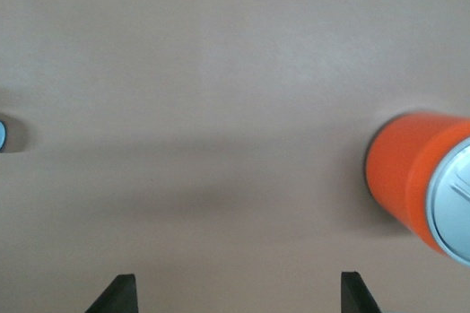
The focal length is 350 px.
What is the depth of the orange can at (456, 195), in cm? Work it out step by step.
Physical span ≈ 16.4 cm
Endpoints: (450, 255), (466, 117)
Apparent span = √((466 - 450)² + (255 - 117)²) = 139 px
Distance from the camera = focal length · physical span / apparent span = 350 · 16.4 / 139 = 41.3 cm
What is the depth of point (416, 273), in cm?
61.9
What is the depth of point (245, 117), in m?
0.567
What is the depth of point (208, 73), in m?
0.553
